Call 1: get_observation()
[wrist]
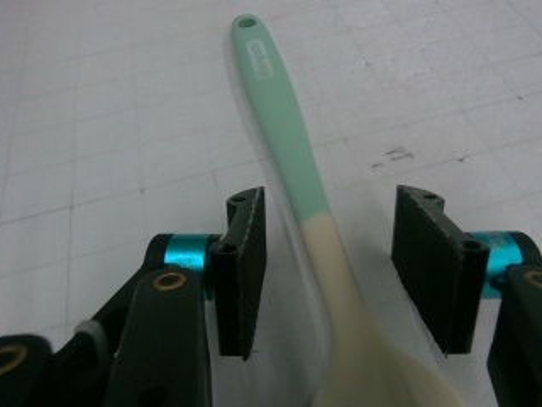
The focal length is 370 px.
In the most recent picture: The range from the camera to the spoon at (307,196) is 12 cm.
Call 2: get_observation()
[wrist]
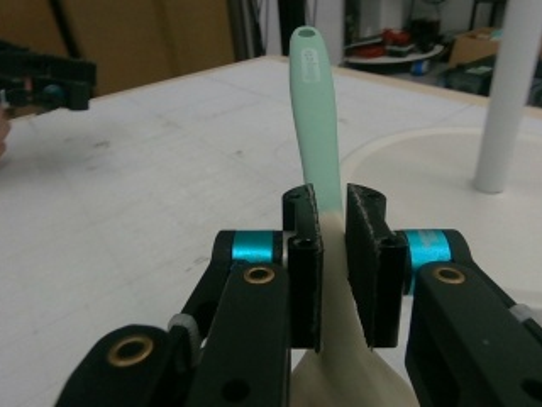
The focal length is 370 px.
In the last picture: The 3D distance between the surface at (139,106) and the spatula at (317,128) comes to 40 cm.
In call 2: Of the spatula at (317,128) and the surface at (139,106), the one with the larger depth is the surface at (139,106).
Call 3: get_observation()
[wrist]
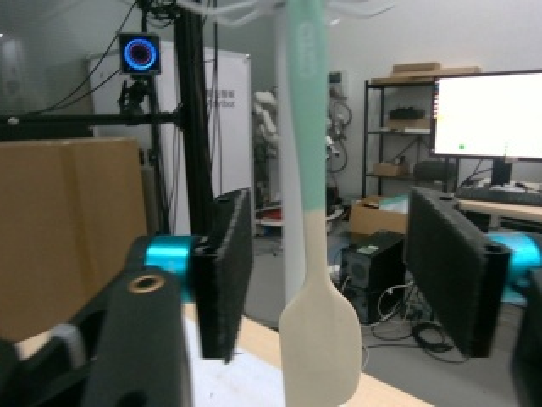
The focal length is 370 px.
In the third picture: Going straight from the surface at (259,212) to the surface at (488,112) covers 191 cm.
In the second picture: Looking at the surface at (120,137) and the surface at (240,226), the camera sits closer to the surface at (240,226).
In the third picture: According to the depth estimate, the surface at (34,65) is 262 cm from the camera.
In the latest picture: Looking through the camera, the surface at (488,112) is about 147 cm away.
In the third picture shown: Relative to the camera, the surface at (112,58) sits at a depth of 223 cm.
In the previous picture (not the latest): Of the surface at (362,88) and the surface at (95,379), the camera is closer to the surface at (95,379).
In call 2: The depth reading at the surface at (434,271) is 7 cm.
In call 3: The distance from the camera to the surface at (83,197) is 187 cm.
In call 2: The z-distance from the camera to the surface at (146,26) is 173 cm.
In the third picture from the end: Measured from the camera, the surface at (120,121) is 15 cm away.
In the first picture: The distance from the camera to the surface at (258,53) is 15 cm.
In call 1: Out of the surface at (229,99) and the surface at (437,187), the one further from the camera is the surface at (229,99).
